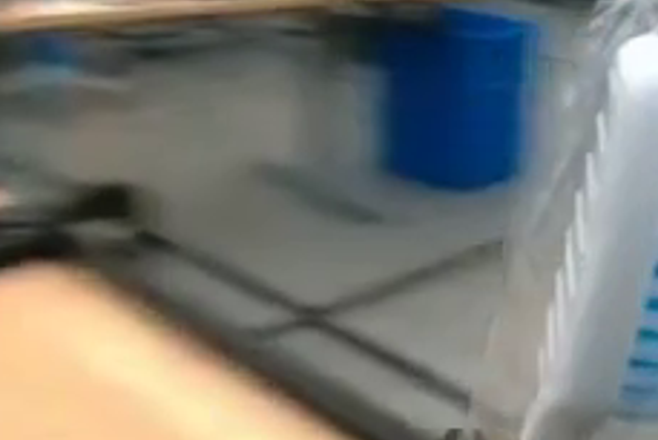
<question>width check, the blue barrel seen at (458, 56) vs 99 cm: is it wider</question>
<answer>Nope</answer>
